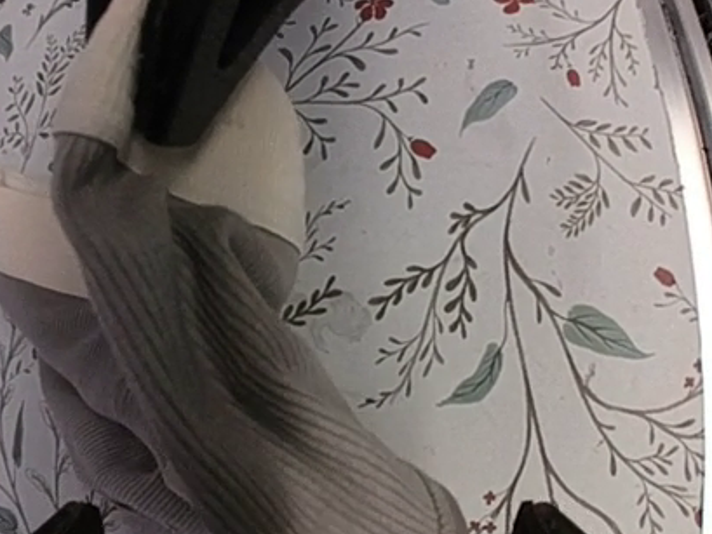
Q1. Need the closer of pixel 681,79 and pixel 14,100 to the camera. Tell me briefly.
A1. I'd say pixel 681,79.

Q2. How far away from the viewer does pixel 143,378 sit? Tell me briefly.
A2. It's 7.8 cm away.

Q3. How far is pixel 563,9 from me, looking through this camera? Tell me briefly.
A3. Pixel 563,9 sits about 23.3 cm away.

